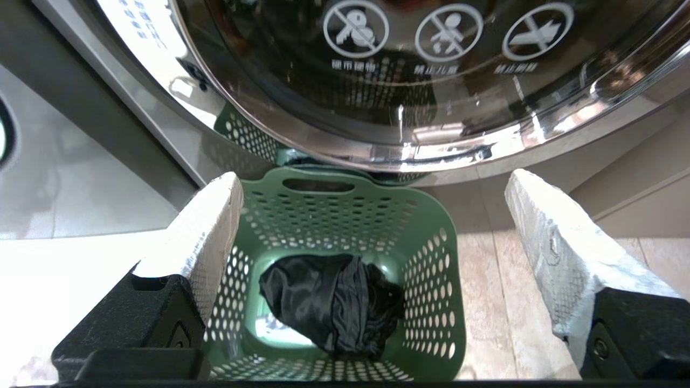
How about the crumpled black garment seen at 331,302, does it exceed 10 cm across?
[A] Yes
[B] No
A
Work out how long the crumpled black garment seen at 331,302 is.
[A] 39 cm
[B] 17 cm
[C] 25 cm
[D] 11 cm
C
